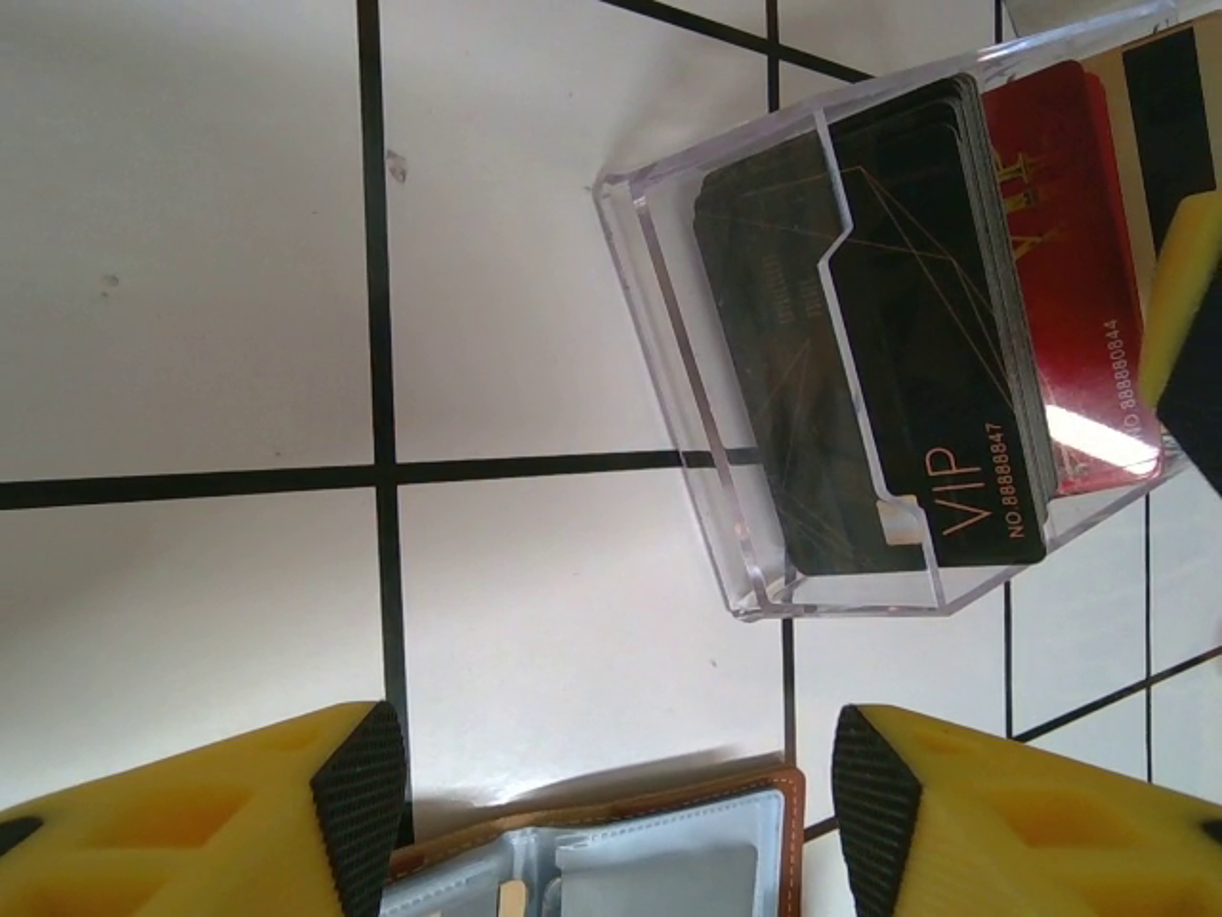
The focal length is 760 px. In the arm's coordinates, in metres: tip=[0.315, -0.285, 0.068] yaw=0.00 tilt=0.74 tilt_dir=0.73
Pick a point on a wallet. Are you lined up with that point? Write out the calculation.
Wallet: pixel (707, 849)
Spot straight below the gripper: (440, 646)
Gap right in the picture ≈ 0.057 m
Gap up in the picture ≈ -0.050 m
Picture right, in the arm's axes = (cos(yaw), sin(yaw)) = (cos(0.00), sin(0.00)) = (1.000, 0.000)
Picture up, in the arm's axes = (-sin(yaw), cos(yaw)) = (0.000, 1.000)
Move = gap right × picture right + gap up × picture up = 0.057 × (1.000, 0.000) + (-0.050) × (0.000, 1.000) = (0.057, -0.050) m
Goal = tip + move = (0.315, -0.285) + (0.057, -0.050) = (0.372, -0.335) m
Distance to move = √(0.057² + (-0.050)²) = 0.076 m
Lined up (within 0.02 m)? 0.076 ≥ 0.02, so no
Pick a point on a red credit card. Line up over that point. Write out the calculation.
Red credit card: pixel (1051, 132)
Spot straight below the gripper: (440, 646)
Gap right in the picture ≈ 0.104 m
Gap up in the picture ≈ 0.102 m
Picture right, in the arm's axes = (cos(yaw), sin(yaw)) = (cos(0.00), sin(0.00)) = (1.000, 0.000)
Picture up, in the arm's axes = (-sin(yaw), cos(yaw)) = (0.000, 1.000)
Move = gap right × picture right + gap up × picture up = 0.104 × (1.000, 0.000) + 0.102 × (0.000, 1.000) = (0.104, 0.102) m
Goal = tip + move = (0.315, -0.285) + (0.104, 0.102) = (0.419, -0.183) m
Distance to move = √(0.104² + 0.102²) = 0.146 m
Already lined up (within 0.02 m)? 0.146 ≥ 0.02, so no
